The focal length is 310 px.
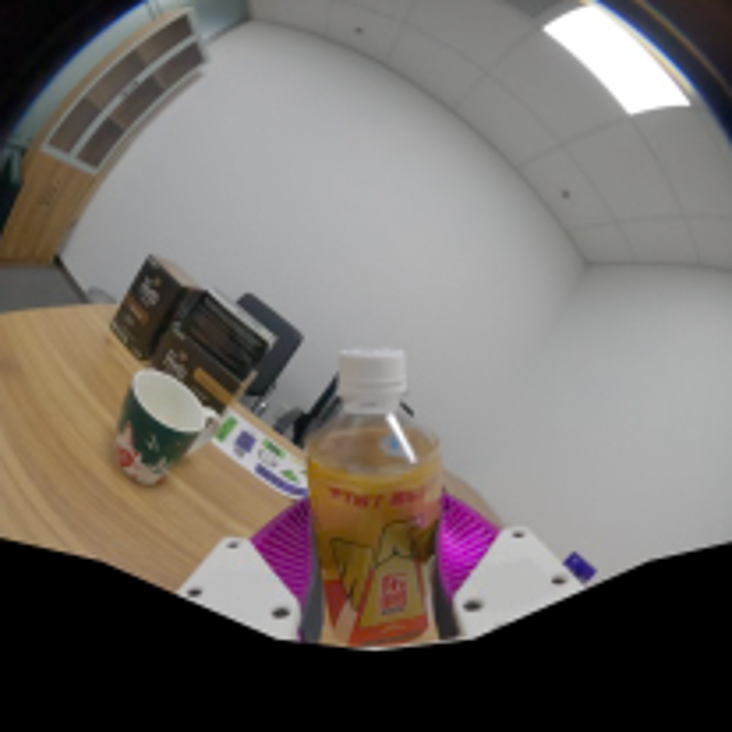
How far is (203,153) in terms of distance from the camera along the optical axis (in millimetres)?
1289

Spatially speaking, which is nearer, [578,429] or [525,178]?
[578,429]

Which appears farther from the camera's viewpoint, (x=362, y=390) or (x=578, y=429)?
(x=578, y=429)

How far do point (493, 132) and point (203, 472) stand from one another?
2.283 metres

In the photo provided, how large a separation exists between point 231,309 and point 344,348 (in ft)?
4.186

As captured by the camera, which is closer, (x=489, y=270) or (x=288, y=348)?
(x=288, y=348)

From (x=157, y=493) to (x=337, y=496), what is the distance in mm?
275

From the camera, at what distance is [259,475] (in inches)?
17.13

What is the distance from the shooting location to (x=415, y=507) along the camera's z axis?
0.315 ft

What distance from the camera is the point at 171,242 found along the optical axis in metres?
1.378

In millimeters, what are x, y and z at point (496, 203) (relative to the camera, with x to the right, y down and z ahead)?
(844, -1069, 1683)

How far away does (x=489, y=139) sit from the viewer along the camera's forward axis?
1552 mm

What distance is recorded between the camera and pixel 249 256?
149.3cm

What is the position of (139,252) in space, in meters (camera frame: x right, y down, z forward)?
(-1.335, -0.665, 1.343)

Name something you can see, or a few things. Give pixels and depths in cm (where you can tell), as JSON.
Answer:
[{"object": "wooden table", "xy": [68, 419]}, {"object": "white paper cup", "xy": [164, 426], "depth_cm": 21.9}, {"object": "dark box", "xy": [192, 334], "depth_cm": 41.0}, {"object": "clear bottle", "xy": [376, 507]}]

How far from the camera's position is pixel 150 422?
8.45 inches

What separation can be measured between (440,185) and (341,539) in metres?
1.943

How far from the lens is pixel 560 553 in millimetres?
962
